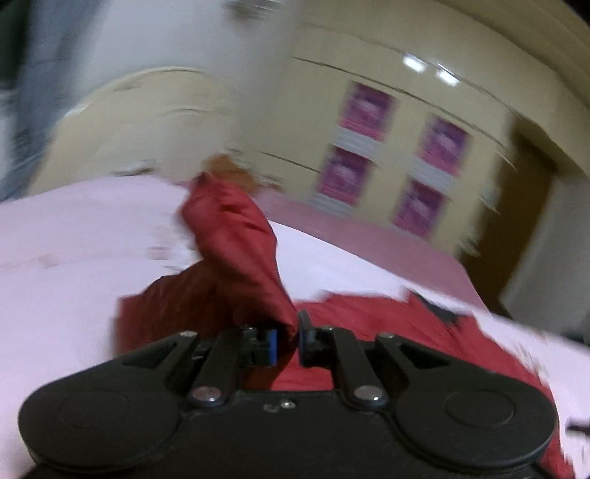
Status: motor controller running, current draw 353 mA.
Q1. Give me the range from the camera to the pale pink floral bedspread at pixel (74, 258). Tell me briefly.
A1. It's 28.2 cm away.

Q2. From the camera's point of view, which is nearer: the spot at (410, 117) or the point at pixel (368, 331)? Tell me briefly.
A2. The point at pixel (368, 331) is closer.

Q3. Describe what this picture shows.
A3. A black gripper reaches over a bed with a pale cover, where a red garment is partly lifted up, with a cream headboard and wardrobe in the background.

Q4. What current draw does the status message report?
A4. The reported current draw is 353 mA.

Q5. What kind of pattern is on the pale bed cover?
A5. It has faint, blurry pinkish patches that look like a floral print.

